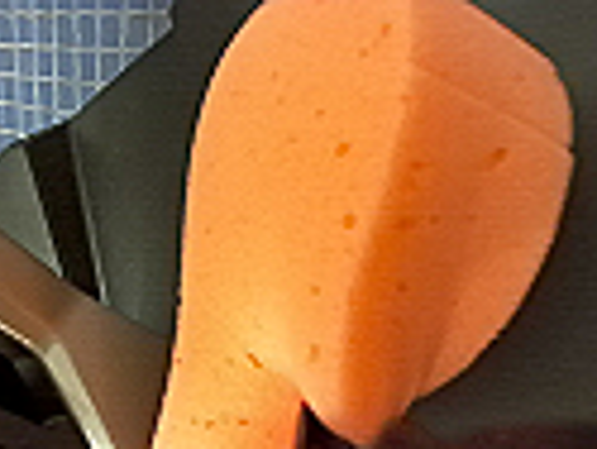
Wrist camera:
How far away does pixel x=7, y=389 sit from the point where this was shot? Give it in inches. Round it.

7

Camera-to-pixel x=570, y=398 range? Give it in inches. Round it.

7

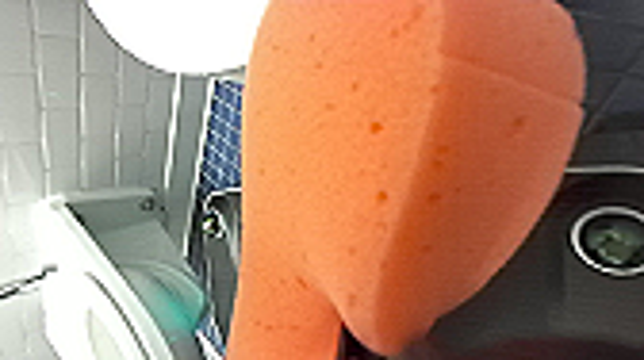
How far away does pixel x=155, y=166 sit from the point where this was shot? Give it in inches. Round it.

43

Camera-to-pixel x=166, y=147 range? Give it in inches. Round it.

43

